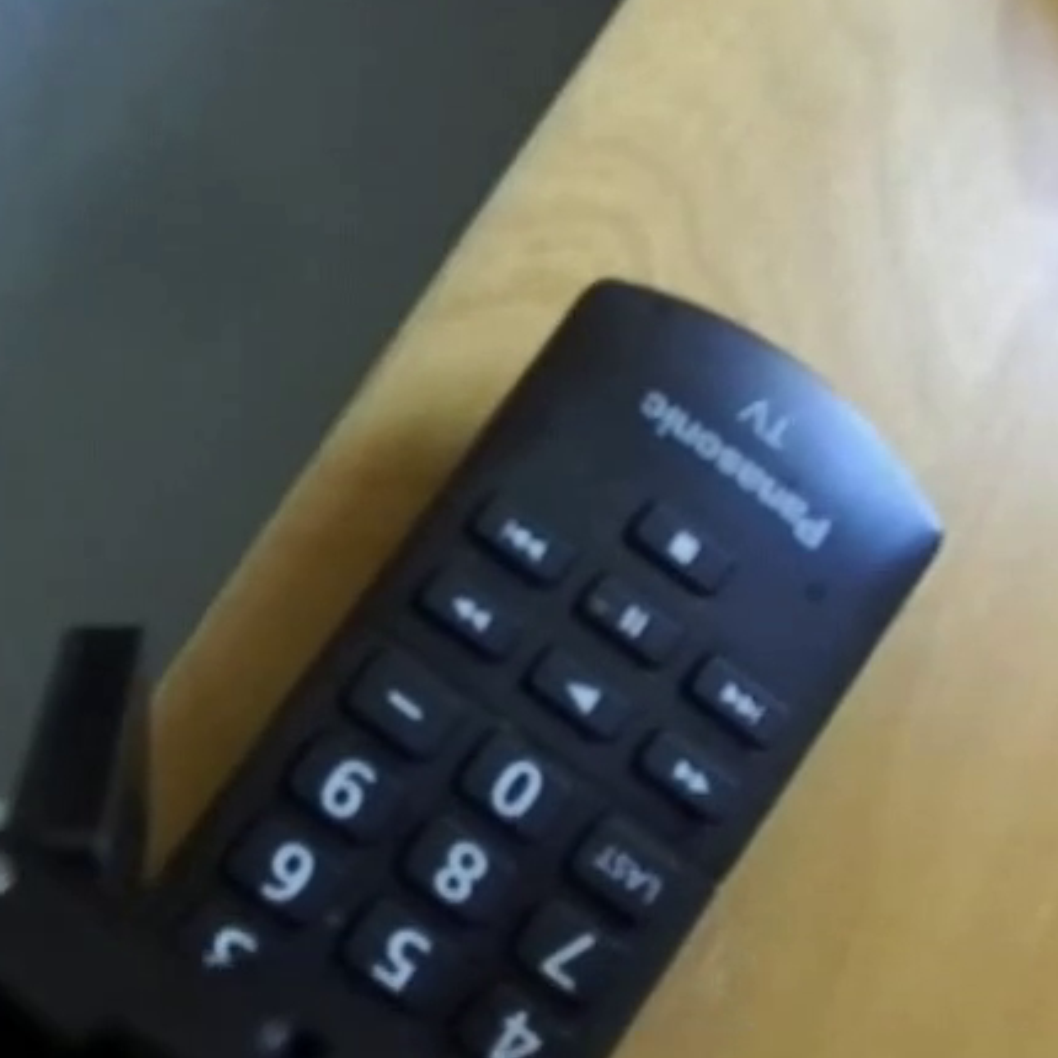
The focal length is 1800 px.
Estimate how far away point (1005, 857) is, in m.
0.23
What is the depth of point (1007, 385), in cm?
23.4
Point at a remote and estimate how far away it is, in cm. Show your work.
Position in the image: (471, 835)
Edges: (375, 579), (751, 836)
Size in the image = sqrt((751 - 375)**2 + (836 - 579)**2) = 455 px
Physical size ~ 4.8 cm
Distance = focal length * physical size / size in the image = 1800 * 4.8 / 455 = 19.0 cm
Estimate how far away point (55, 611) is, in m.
0.44
